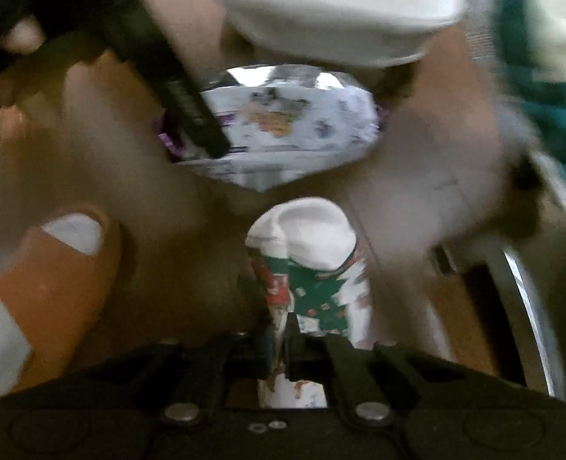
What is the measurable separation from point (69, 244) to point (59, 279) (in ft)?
0.111

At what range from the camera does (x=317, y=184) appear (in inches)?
13.22

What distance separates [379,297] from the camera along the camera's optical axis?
0.307 metres

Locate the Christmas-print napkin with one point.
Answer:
(312,278)

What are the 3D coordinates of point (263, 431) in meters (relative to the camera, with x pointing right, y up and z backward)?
(-0.004, -0.036, -0.050)

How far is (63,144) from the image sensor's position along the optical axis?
0.338m

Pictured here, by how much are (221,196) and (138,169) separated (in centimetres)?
10.4

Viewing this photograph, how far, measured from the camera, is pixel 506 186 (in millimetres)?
359

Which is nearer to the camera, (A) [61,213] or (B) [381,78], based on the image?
(A) [61,213]

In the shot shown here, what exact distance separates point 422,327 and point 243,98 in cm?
27.4

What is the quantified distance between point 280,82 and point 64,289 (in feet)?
0.822

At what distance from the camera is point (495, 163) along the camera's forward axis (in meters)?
0.370

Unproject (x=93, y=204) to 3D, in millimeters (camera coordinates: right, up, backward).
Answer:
(-211, 30, -317)

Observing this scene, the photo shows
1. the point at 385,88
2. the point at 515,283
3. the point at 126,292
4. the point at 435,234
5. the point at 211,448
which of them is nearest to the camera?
the point at 211,448

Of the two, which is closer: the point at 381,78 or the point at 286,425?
the point at 286,425

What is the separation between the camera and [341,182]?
1.122ft

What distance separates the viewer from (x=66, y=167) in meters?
0.328

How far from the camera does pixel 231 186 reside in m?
0.331
